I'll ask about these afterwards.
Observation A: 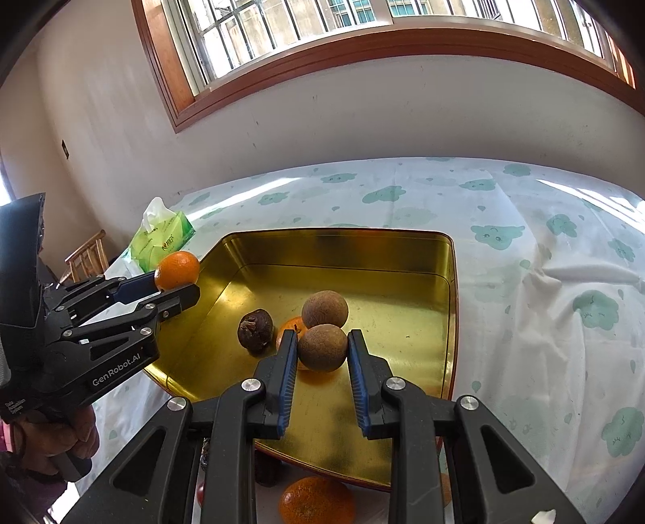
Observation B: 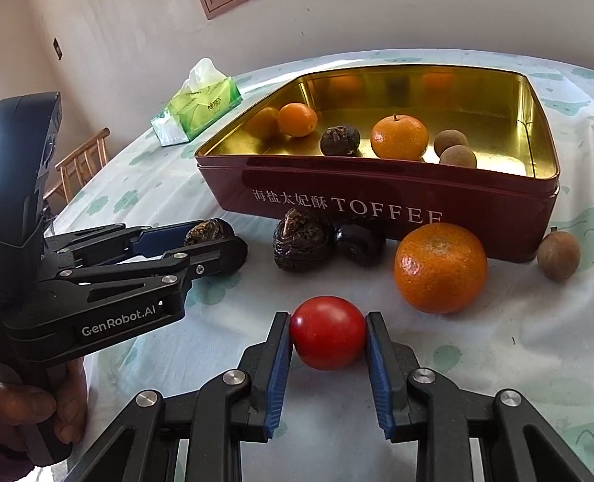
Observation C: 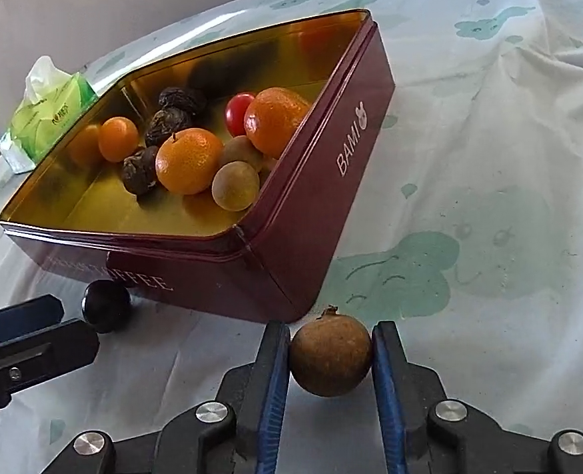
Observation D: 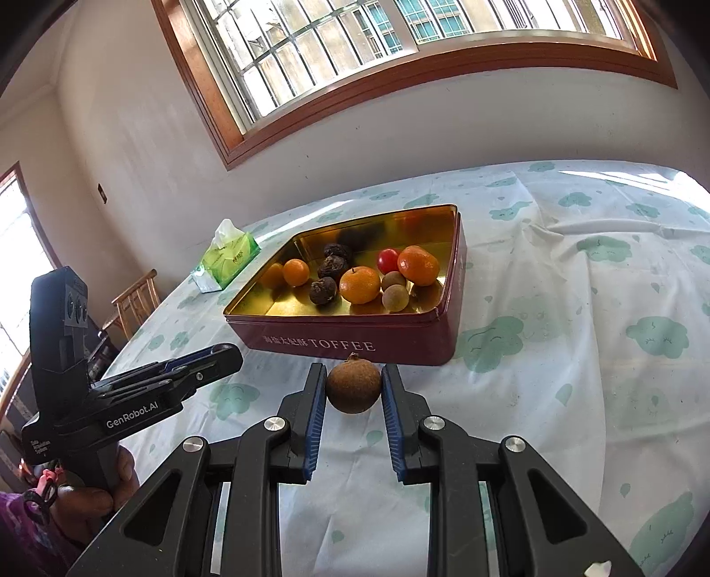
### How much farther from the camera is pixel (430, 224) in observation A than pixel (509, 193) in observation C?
125 millimeters.

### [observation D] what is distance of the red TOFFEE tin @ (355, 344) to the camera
204 millimeters.

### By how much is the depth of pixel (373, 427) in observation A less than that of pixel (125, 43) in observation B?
939 millimeters.

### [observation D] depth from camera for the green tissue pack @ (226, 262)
481 millimeters.

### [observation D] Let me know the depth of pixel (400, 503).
122 millimeters.

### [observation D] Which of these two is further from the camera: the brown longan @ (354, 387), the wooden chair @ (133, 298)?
The wooden chair.

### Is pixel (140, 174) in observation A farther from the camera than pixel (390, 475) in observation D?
Yes.

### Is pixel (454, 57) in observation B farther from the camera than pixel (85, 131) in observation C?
Yes.

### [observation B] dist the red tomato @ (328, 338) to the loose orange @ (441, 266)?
51 millimeters.

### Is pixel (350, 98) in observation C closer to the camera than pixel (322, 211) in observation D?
Yes.

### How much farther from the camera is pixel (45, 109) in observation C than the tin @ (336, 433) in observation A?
294 millimeters.

